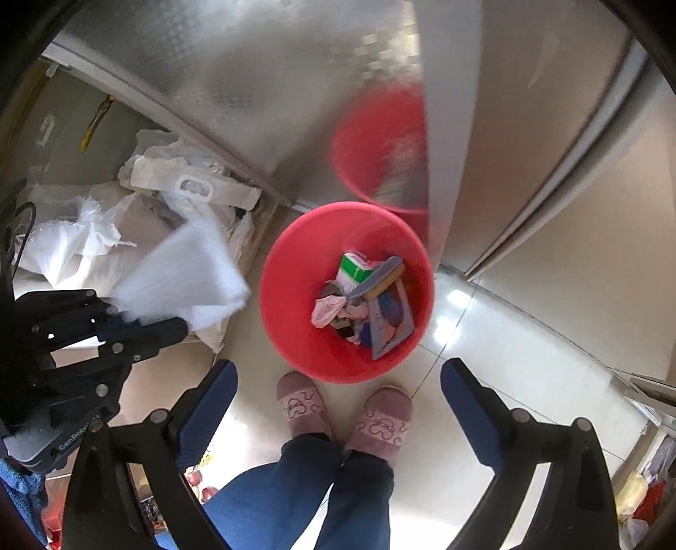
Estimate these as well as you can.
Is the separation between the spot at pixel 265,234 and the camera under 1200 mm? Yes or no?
Yes.
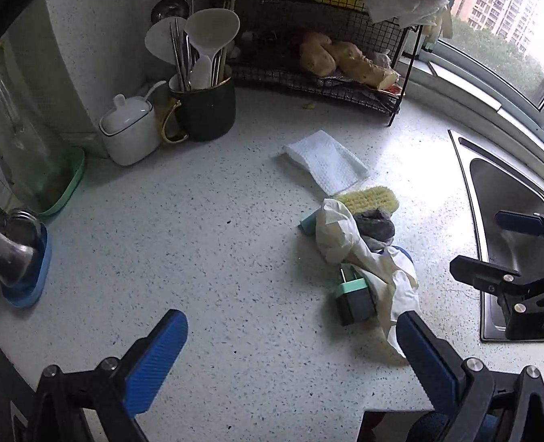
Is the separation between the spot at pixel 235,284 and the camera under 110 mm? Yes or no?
No.
